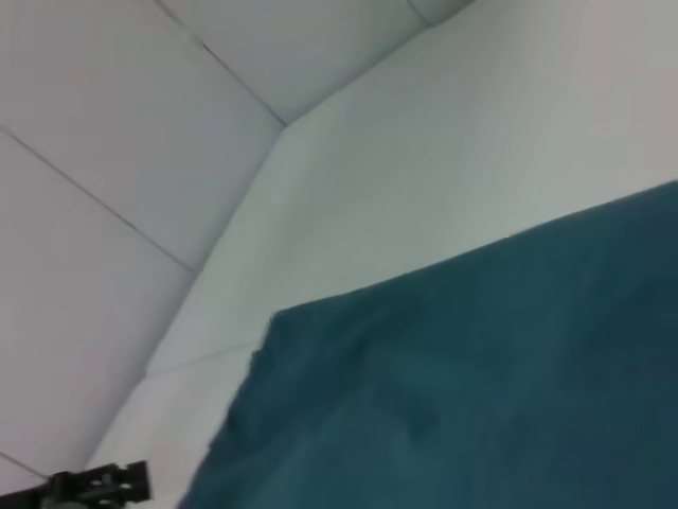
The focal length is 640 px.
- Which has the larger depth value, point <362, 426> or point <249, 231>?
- Looks like point <249, 231>.
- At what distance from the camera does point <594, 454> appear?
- I'd say 339 millimeters.
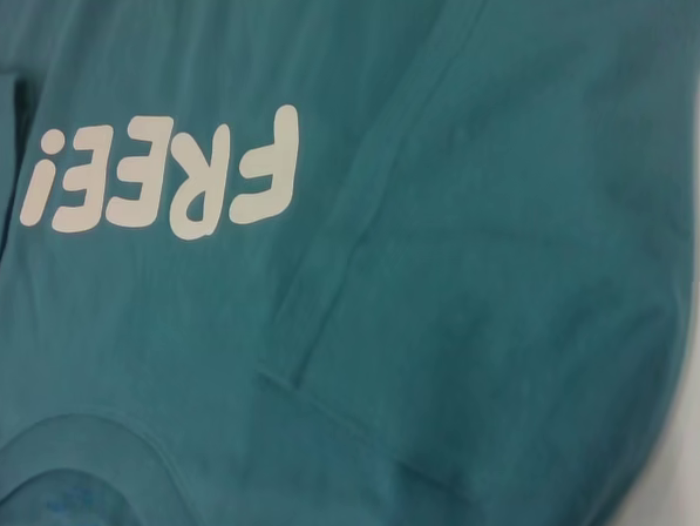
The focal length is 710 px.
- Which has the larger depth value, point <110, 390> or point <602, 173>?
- Looks like point <110, 390>.
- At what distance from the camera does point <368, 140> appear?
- I'd say 264 millimeters.
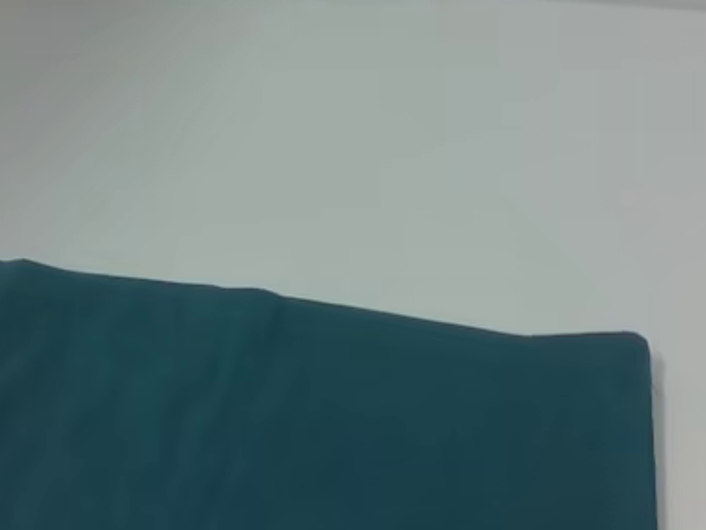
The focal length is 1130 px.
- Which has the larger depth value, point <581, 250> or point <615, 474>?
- Looks like point <581, 250>.
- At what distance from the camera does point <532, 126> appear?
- I'd say 632 millimeters.
